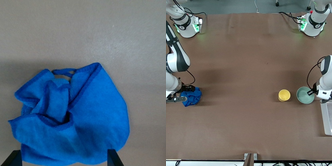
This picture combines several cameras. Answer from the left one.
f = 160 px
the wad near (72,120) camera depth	17.1 centimeters
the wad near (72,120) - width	15.7 centimeters
